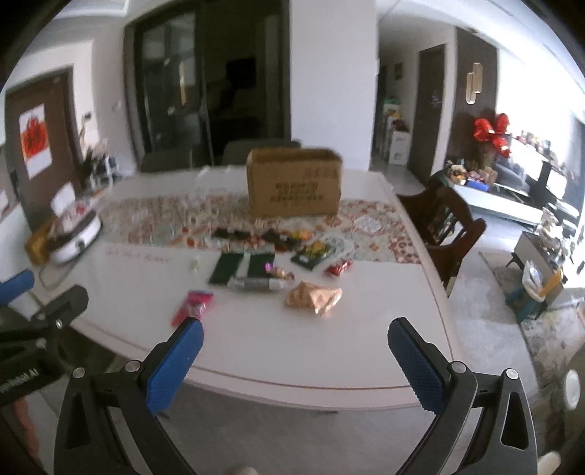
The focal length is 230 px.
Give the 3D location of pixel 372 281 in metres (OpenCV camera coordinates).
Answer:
(0.145, 0.057, 0.410)

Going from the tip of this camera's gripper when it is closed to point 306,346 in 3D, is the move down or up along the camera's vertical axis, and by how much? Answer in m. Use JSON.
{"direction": "down", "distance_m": 0.103}

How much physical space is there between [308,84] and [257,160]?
1.117m

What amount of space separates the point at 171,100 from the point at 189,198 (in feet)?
5.100

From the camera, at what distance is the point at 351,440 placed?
0.659 meters

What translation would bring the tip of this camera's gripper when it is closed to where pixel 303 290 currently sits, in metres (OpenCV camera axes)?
(0.010, 0.025, 0.222)

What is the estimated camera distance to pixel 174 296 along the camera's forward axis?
0.378 m

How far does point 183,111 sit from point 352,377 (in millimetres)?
2153

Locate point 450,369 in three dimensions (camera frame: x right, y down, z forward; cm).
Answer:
(5.7, 4.4, 6.1)

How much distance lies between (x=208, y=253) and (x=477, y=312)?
158.3cm

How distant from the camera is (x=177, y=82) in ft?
4.360

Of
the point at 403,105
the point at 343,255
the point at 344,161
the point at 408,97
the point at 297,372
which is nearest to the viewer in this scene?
the point at 297,372

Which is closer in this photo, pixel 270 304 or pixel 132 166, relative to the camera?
pixel 270 304

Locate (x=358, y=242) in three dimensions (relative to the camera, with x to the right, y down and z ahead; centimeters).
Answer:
(14.4, -2.1, 50.4)

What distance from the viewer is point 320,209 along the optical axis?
57.8 cm

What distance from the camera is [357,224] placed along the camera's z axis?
22.24 inches

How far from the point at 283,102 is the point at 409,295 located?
154.4 centimetres

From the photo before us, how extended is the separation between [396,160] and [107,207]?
12.794 feet

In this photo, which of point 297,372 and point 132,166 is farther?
point 132,166

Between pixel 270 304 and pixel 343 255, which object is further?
pixel 343 255

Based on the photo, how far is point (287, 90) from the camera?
4.234ft

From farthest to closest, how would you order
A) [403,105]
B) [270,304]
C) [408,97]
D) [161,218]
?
[403,105], [408,97], [161,218], [270,304]

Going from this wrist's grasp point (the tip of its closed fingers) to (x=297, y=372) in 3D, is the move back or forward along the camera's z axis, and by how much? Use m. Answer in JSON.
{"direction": "forward", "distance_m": 0.149}

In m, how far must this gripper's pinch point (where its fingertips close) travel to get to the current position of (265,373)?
0.202

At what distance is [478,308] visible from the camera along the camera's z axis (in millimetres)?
1122

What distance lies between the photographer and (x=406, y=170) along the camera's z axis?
10.679 ft

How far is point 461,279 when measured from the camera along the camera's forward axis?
1.341m
